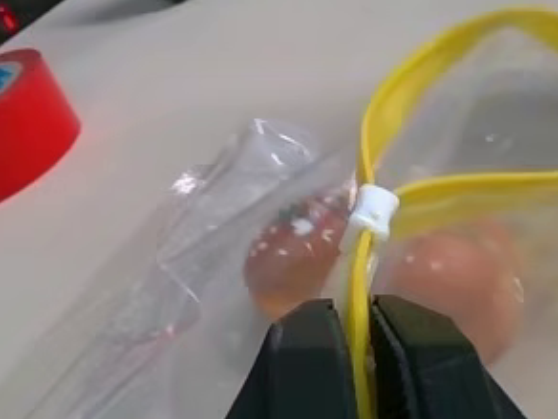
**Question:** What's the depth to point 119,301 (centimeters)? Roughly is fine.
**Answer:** 26 cm.

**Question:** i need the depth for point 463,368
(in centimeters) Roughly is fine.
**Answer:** 7 cm.

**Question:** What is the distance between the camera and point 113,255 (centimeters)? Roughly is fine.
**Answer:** 29 cm.

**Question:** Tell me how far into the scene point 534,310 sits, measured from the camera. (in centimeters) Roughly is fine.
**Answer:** 19 cm.

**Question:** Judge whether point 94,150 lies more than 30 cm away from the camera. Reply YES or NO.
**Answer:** YES.

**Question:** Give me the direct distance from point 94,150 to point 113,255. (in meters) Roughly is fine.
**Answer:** 0.12 m.

